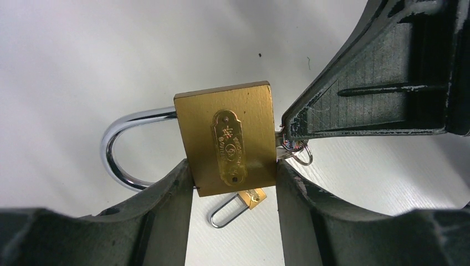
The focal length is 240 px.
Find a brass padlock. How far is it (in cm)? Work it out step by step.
Pixel: (225, 114)
Endpoints: (184, 146), (273, 132)
Size in pixels = √((273 − 184)² + (146 − 132)²) = 90 px
Actual size ≈ 4.9 cm
Depth = focal length × actual size / size in pixels = 240 × 4.9 / 90 = 13.1 cm
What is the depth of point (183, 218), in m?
0.113
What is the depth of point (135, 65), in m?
0.275
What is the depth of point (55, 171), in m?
0.260
